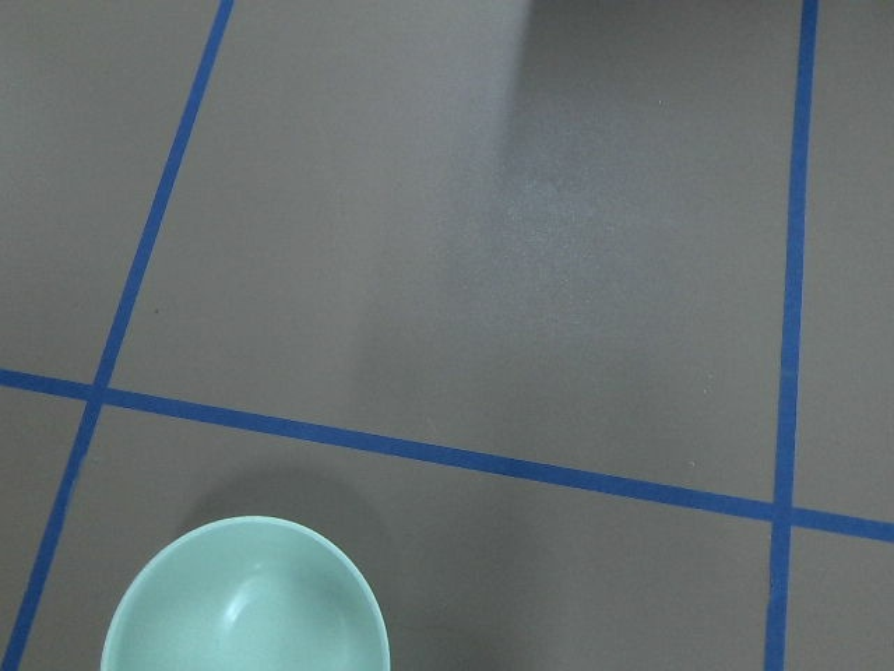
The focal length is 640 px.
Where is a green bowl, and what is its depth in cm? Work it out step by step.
Location: (245, 603)
Opposite edges: (125, 593), (373, 593)
Size in the image = 373 - 125 = 248 px
Actual size: about 12.2 cm
Depth = focal length * actual size / size in the image = 640 * 12.2 / 248 = 31.5 cm
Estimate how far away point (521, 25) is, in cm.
43.7
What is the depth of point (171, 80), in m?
0.442
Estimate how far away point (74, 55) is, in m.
0.452
